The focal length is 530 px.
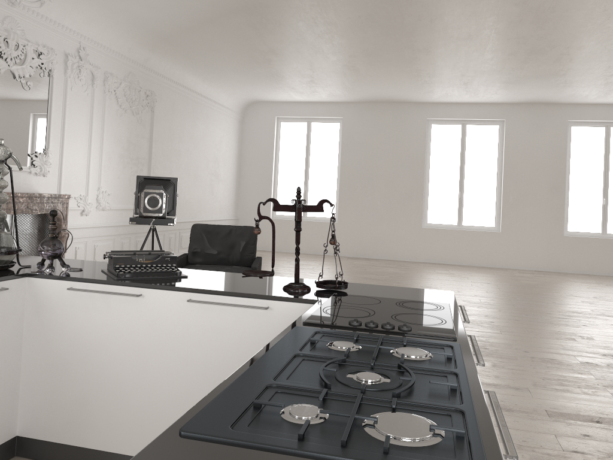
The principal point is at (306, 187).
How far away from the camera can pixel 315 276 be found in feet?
30.5

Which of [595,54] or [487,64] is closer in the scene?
[595,54]

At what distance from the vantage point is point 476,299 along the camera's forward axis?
306 inches

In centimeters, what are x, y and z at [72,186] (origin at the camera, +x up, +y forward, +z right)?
(1, 735, -325)

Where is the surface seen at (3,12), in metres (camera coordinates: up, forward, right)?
(2.00, 6.03, -3.45)

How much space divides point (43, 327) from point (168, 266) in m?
0.64

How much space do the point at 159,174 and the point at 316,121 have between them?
16.5 feet

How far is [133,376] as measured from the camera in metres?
2.43

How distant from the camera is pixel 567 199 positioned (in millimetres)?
12095

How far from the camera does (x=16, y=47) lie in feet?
20.5

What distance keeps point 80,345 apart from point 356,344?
1.58 m

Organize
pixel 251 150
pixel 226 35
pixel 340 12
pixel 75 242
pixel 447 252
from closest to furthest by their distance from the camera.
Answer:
1. pixel 340 12
2. pixel 75 242
3. pixel 226 35
4. pixel 447 252
5. pixel 251 150

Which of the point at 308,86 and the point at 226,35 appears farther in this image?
the point at 308,86

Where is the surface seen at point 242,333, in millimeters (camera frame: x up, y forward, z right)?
(-641, 2321, -282)

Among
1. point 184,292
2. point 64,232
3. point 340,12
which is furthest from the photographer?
point 340,12

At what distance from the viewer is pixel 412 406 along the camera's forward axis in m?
1.09

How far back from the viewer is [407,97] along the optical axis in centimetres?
1225

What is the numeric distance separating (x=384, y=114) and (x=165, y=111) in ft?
18.2

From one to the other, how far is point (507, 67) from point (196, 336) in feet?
27.6

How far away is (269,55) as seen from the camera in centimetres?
923

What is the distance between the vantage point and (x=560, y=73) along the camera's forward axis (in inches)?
372

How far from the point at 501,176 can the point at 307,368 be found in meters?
12.1

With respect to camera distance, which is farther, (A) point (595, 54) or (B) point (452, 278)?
(B) point (452, 278)
